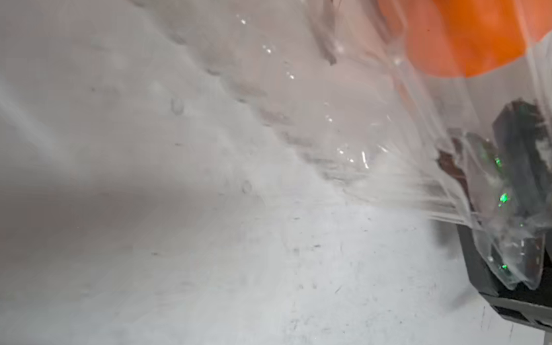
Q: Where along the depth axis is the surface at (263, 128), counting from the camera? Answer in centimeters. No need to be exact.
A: approx. 14 cm
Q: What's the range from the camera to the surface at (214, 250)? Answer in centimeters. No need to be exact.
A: approx. 13 cm
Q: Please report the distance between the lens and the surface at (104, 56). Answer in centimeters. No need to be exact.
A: approx. 11 cm
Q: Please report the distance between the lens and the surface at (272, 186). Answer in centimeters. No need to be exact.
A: approx. 15 cm
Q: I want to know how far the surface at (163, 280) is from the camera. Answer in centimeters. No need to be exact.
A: approx. 12 cm
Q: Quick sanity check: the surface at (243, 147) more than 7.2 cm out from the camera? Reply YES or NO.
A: YES
